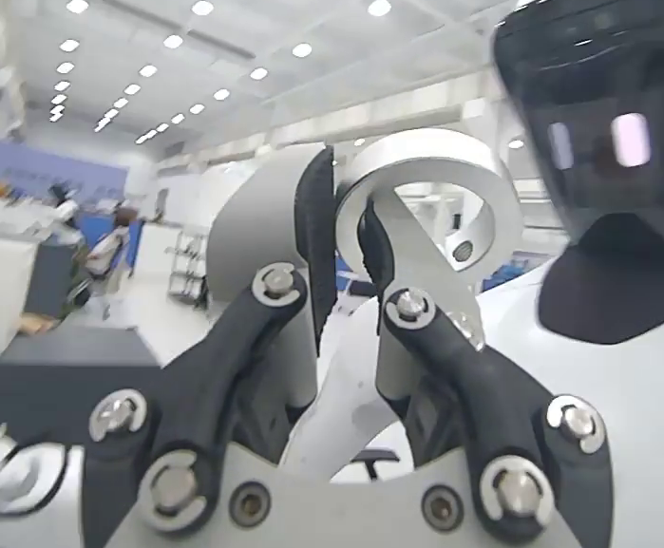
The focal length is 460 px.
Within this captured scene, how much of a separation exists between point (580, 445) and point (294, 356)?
0.05m

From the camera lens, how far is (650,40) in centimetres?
25.2

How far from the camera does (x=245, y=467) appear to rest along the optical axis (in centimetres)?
7.1

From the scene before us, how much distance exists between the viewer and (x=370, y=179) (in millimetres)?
108

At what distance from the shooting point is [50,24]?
6.33m

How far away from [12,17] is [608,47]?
856.4 centimetres

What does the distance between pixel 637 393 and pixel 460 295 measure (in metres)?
0.24

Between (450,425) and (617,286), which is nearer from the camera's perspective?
(450,425)

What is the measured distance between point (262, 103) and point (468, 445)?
27.359ft

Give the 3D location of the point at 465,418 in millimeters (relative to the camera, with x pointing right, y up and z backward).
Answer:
(21, -23, -77)

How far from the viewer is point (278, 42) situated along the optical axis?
604.9 cm

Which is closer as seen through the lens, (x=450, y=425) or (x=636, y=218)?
(x=450, y=425)

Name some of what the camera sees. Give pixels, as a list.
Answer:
- broad silver metal ring (424, 154)

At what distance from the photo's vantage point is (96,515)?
0.226 feet

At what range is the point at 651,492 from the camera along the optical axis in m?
0.25

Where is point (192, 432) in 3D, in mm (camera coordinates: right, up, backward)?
(-21, -23, -72)

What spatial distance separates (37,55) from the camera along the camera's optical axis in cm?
667.8

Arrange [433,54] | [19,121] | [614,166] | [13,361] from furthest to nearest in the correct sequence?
1. [19,121]
2. [433,54]
3. [13,361]
4. [614,166]
